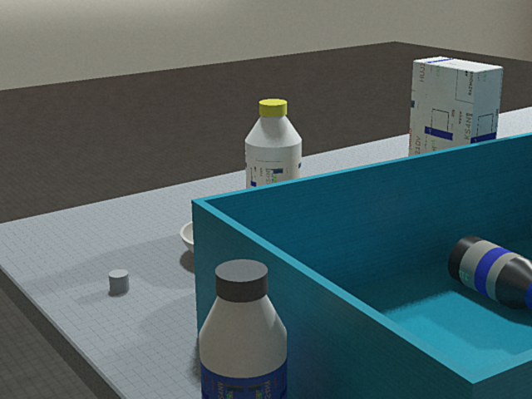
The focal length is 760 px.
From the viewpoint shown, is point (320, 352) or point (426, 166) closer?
point (320, 352)

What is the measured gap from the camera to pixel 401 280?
0.719m

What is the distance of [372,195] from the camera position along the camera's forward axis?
2.230 feet

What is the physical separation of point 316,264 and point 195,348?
132 millimetres

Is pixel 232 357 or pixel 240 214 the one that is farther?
pixel 240 214

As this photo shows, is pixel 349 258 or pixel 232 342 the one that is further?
pixel 349 258

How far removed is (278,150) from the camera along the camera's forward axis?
81.6cm

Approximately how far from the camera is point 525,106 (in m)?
4.263

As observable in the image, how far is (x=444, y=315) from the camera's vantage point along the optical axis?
654 mm

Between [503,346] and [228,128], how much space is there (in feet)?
10.903

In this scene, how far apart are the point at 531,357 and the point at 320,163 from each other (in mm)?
736

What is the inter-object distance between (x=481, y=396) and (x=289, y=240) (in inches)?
12.07

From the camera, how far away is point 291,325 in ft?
1.604

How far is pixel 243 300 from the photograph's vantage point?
1.386 ft

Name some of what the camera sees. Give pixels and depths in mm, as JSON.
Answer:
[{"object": "cap", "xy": [119, 281], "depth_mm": 702}]

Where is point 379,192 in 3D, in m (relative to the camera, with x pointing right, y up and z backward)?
(0.102, 0.006, -0.683)

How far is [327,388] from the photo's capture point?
1.520 ft

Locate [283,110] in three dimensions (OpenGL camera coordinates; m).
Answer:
(0.019, 0.096, -0.823)
